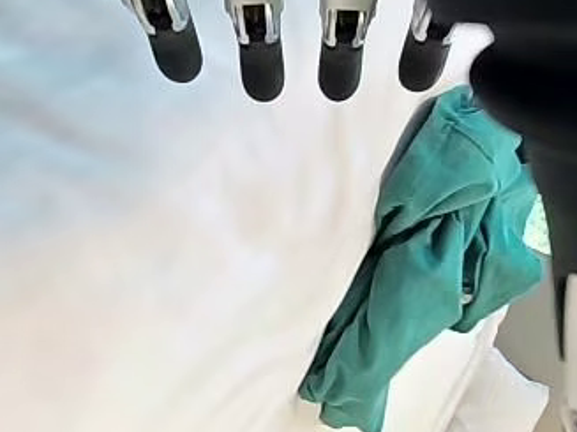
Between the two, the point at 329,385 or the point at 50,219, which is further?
the point at 329,385

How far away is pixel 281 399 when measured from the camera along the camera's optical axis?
467 millimetres

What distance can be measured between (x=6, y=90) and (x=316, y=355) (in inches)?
14.24

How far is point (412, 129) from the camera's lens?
45.0cm

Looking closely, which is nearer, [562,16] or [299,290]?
[562,16]

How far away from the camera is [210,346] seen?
34.6 cm

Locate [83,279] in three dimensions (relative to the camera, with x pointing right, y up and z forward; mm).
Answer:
(-88, -27, 249)

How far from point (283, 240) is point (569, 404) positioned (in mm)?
277

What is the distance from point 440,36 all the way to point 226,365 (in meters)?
0.278

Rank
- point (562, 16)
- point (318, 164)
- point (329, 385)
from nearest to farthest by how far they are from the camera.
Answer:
1. point (562, 16)
2. point (318, 164)
3. point (329, 385)

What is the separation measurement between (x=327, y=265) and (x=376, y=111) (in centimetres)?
12.0

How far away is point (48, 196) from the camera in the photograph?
9.08 inches

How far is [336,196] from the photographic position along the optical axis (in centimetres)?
38.4

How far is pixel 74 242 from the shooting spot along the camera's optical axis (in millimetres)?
242

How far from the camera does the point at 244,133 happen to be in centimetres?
30.0

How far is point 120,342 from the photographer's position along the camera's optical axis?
0.280m

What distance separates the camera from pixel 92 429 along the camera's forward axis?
11.20 inches

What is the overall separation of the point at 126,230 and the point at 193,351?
0.105 meters

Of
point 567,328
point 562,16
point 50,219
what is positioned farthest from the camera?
point 50,219

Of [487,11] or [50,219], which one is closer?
[487,11]

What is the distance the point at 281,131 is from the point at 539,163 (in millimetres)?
265

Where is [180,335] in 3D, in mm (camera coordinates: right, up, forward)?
(-59, -67, 315)

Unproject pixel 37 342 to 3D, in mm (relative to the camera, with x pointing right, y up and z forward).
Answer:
(-103, -53, 243)
